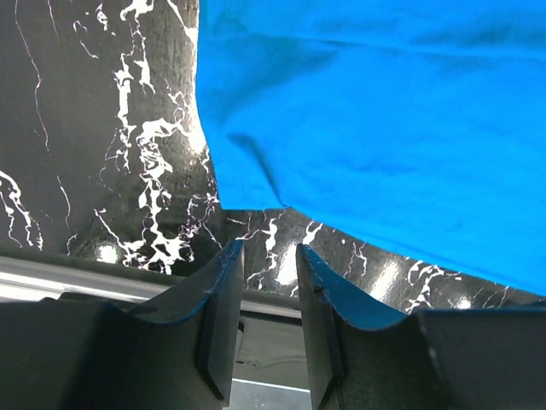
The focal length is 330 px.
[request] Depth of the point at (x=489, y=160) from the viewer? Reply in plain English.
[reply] The point at (x=489, y=160) has a depth from the camera of 24.2 centimetres.
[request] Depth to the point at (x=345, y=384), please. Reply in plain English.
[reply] Relative to the camera, the point at (x=345, y=384) sits at a depth of 6.3 centimetres.
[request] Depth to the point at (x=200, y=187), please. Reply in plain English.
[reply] The point at (x=200, y=187) sits 27.2 centimetres from the camera.
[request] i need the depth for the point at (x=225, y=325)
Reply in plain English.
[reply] The estimated depth of the point at (x=225, y=325) from the camera is 10.5 centimetres.
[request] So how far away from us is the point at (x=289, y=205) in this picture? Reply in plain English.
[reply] The camera depth at the point at (x=289, y=205) is 26.4 centimetres.
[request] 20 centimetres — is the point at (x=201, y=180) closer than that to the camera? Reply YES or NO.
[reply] NO
